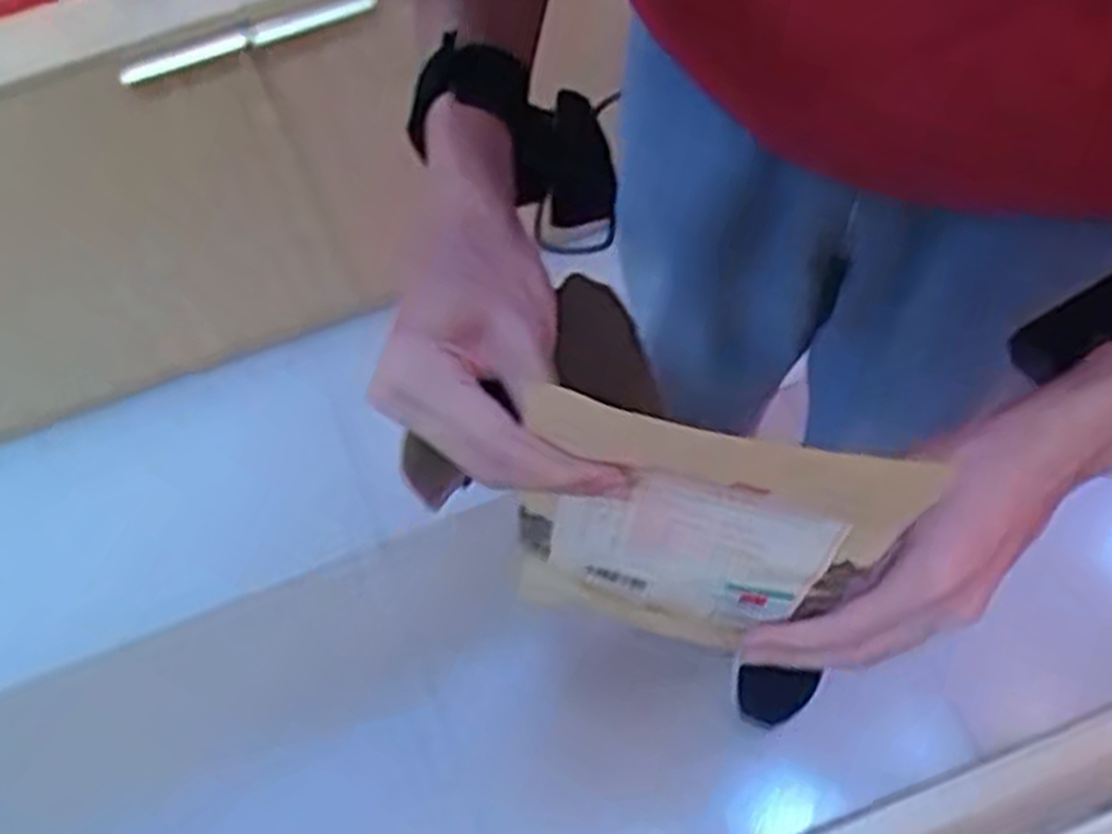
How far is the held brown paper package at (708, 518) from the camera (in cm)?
41.8
